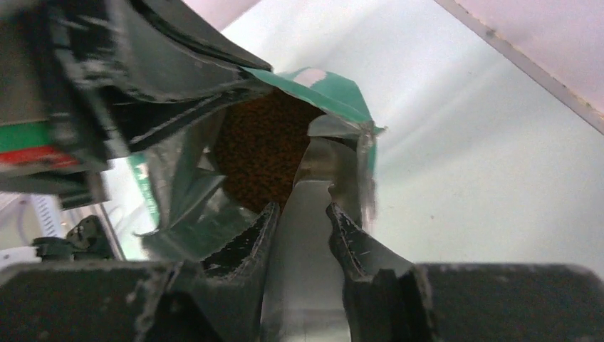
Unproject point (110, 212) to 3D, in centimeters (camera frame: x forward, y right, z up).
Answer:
(57.2, -36.6, -7.8)

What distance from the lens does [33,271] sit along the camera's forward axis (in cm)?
3.5

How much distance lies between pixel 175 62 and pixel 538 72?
0.549m

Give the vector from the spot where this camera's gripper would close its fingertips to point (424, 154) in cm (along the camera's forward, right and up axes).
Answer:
(31.2, 18.1, 4.4)

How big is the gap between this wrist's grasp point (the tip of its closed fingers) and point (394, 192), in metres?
0.337

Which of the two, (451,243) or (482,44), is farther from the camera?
(482,44)

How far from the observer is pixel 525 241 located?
402 mm

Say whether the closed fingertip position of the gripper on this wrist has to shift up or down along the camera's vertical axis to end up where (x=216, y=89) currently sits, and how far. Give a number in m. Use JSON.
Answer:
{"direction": "up", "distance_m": 0.048}

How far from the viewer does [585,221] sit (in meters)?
0.393

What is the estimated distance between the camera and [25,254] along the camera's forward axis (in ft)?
1.302

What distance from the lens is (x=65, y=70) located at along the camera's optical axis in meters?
0.053

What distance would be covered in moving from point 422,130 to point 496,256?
0.202 metres

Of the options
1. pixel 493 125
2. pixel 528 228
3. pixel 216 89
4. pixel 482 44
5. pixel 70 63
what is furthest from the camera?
pixel 482 44

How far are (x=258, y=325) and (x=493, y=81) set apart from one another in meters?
0.521

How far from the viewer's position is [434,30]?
508mm

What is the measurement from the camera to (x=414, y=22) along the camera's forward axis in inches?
20.50

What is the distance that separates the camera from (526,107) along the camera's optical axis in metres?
0.444

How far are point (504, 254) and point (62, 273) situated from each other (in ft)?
1.584

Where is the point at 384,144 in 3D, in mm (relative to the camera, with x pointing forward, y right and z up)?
(480, 124, 41)

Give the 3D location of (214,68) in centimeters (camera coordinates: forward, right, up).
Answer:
(11.4, -3.4, 3.8)

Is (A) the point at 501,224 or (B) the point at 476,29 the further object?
(B) the point at 476,29

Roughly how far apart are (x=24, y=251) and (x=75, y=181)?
1.394 ft

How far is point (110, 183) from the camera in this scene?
588mm

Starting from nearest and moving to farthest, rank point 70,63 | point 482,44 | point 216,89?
point 70,63
point 216,89
point 482,44

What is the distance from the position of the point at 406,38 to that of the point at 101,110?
53.9 centimetres

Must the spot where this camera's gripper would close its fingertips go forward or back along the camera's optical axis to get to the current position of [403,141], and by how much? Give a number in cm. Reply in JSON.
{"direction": "forward", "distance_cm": 32.5}

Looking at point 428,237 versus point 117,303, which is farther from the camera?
point 428,237
